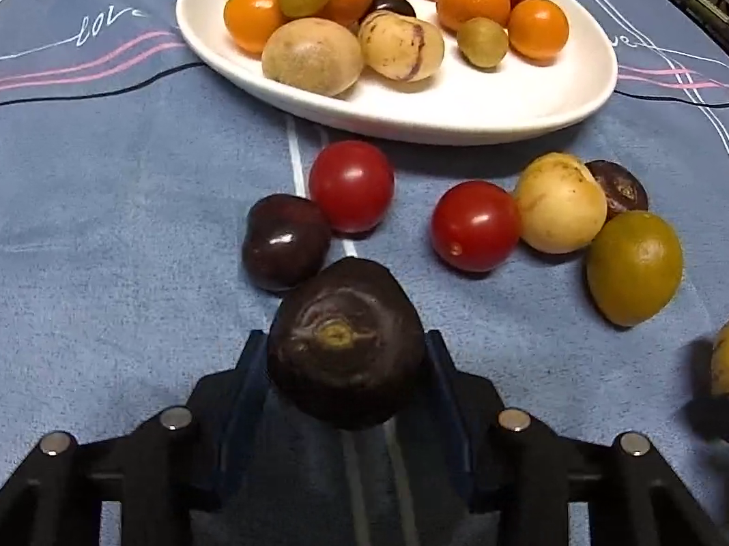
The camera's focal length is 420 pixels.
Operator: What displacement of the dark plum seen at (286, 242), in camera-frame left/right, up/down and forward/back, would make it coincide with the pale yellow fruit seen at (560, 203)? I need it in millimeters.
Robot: Right by 91 millimeters, up by 13 millimeters and forward by 5 millimeters.
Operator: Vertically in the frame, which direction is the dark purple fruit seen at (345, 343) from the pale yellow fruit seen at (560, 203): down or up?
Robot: Down.
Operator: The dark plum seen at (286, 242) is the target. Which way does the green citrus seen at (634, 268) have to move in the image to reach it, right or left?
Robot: Left.
